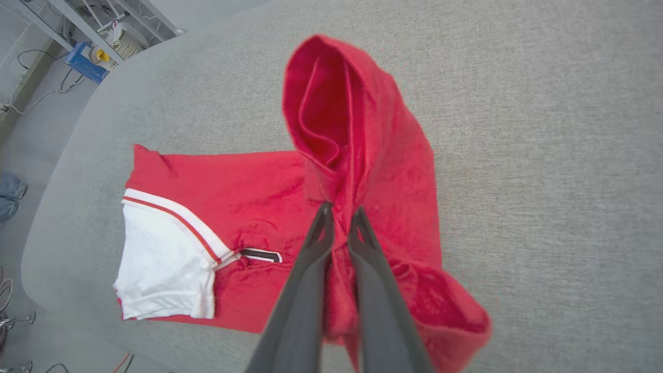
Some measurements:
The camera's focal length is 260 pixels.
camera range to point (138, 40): 120.8 centimeters
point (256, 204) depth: 21.3 centimeters
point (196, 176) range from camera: 24.6 centimeters
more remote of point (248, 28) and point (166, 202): point (248, 28)
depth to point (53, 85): 172.7 centimeters
